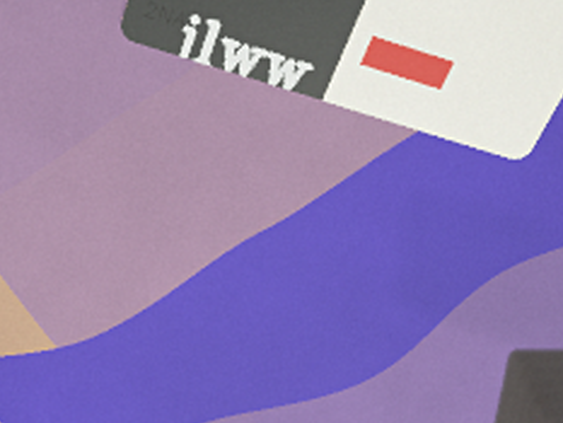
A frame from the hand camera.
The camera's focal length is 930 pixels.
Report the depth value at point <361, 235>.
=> Approximately 0.204 m
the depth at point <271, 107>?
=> Approximately 0.188 m
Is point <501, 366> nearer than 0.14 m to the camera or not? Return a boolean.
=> False
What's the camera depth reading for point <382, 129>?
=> Approximately 0.192 m
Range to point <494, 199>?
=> Approximately 0.203 m
